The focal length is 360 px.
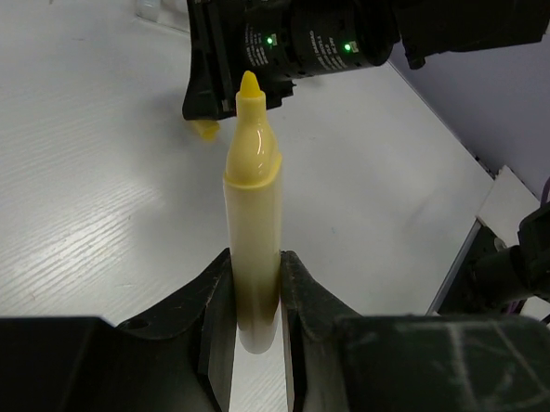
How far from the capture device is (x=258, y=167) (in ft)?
0.301

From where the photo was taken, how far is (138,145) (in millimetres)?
332

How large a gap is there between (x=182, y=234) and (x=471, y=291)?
36.0 centimetres

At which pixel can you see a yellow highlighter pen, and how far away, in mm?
(253, 212), 98 mm

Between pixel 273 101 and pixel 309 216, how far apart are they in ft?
0.429

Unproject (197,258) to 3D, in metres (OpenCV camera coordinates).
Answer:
(-0.066, 0.045, 0.308)

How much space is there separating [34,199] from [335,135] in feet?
1.117

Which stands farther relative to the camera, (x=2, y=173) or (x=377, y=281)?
(x=377, y=281)

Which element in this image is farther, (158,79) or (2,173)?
(158,79)

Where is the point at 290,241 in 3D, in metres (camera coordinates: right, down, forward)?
(0.015, 0.036, 0.362)

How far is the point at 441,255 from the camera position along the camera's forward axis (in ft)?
1.511

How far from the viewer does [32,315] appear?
0.774ft

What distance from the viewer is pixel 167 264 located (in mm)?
294

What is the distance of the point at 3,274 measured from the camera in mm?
239

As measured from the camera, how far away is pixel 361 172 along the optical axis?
46.4cm

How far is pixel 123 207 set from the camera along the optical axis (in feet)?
0.980

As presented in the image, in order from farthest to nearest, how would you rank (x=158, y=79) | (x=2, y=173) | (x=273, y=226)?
(x=158, y=79) > (x=2, y=173) > (x=273, y=226)

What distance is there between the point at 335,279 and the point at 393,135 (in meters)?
0.270
